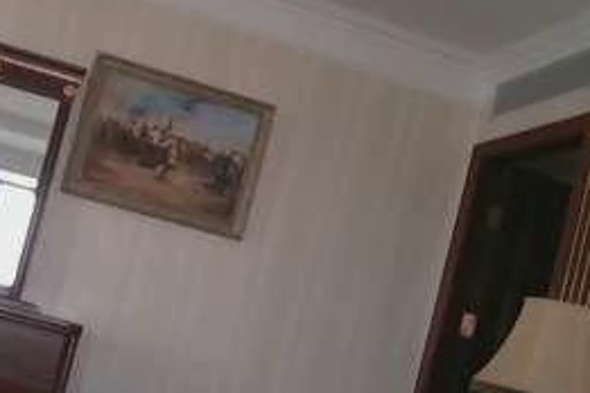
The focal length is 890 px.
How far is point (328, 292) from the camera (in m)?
3.978
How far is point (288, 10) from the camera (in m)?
3.940
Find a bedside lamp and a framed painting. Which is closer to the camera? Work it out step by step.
Bedside lamp: at (550, 362), depth ~ 263.8 cm
Framed painting: at (168, 147), depth ~ 382.9 cm
Comparison: 263.8 < 382.9
Closer: bedside lamp
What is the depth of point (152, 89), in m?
3.819
